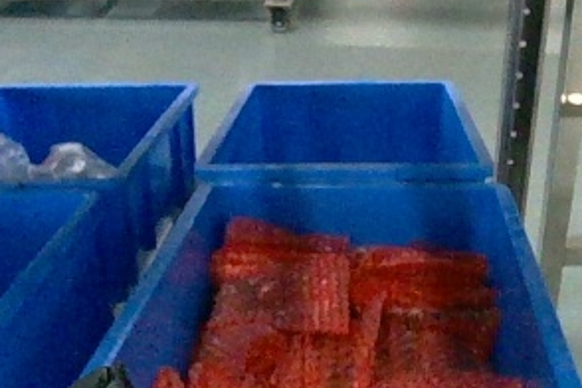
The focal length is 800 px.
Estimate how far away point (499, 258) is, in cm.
82.8
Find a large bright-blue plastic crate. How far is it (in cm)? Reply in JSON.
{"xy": [288, 131], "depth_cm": 135.8}
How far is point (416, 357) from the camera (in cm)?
74.9
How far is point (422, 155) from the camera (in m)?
1.379
